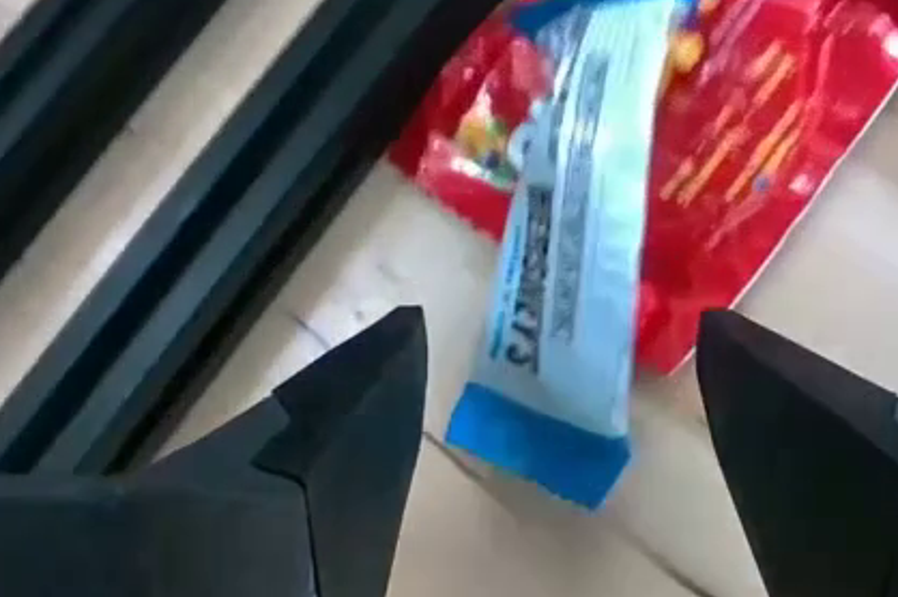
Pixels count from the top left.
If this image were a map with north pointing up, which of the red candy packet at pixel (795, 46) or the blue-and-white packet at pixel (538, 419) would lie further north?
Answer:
the red candy packet
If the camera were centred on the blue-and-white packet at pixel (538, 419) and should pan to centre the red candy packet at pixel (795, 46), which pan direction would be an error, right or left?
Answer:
left
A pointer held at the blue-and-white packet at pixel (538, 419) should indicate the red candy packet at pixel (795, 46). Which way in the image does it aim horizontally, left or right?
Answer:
right
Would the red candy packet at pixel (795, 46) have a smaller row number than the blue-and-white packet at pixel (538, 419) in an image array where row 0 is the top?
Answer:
yes
